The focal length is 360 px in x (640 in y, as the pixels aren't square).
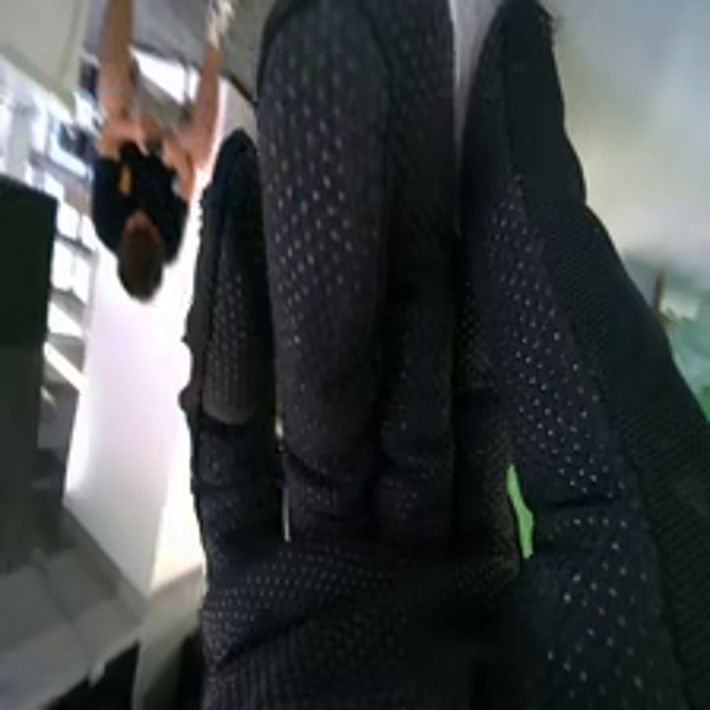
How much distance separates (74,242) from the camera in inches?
144.69

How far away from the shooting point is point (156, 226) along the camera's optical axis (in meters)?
1.999

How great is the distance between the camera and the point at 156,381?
2.905 metres

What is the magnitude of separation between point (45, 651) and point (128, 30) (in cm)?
237.5

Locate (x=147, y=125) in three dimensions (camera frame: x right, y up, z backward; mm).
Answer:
(-1123, 682, -1890)

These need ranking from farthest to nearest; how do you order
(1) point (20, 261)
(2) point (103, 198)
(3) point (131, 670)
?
(3) point (131, 670), (2) point (103, 198), (1) point (20, 261)

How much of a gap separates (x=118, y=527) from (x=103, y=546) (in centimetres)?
19.5

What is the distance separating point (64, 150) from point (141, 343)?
1.860m

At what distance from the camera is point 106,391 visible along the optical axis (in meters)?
3.041

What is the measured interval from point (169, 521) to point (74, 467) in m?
0.962

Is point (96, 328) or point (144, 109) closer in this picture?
point (144, 109)

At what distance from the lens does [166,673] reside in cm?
315.6

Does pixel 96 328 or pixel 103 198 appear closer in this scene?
pixel 103 198

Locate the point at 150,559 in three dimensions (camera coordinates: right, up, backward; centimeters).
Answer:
(-170.1, -95.1, -290.8)

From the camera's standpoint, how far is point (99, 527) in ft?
9.989

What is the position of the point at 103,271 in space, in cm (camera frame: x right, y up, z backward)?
(-220.5, 39.8, -306.4)

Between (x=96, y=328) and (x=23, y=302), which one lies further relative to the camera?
(x=96, y=328)

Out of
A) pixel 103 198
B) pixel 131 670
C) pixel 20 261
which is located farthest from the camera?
pixel 131 670

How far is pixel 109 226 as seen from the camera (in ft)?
6.227

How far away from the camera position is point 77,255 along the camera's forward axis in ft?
12.018

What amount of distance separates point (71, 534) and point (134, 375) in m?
1.094

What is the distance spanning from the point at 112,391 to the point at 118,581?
2.983 ft

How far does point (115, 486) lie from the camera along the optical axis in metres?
3.005
